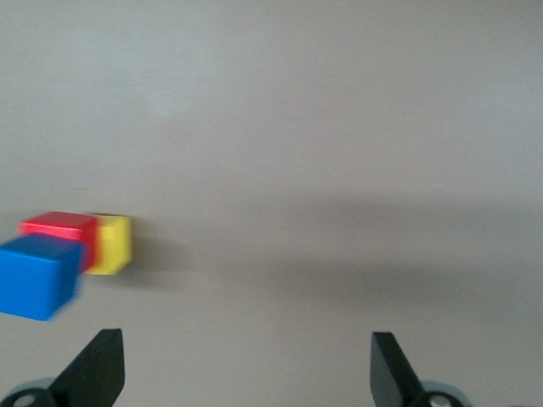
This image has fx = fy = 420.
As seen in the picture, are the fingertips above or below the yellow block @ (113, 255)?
The fingertips appear below the yellow block @ (113, 255) in the picture.
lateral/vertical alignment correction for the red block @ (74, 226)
Adjust 159 millimetres to the left and 7 millimetres up.
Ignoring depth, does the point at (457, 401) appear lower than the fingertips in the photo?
Yes.
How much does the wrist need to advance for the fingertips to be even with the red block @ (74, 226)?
Looks like 192 millimetres.
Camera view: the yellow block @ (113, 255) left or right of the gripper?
Left for the yellow block @ (113, 255).
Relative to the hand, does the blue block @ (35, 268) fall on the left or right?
Left, judging by the image.
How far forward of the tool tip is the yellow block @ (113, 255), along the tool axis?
About 238 millimetres along the axis.
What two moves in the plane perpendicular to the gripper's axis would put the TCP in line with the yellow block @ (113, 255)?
In the end effector's frame, pointing the fingers straight at the yellow block @ (113, 255) calls for a shift of 146 millimetres to the left and 32 millimetres down.
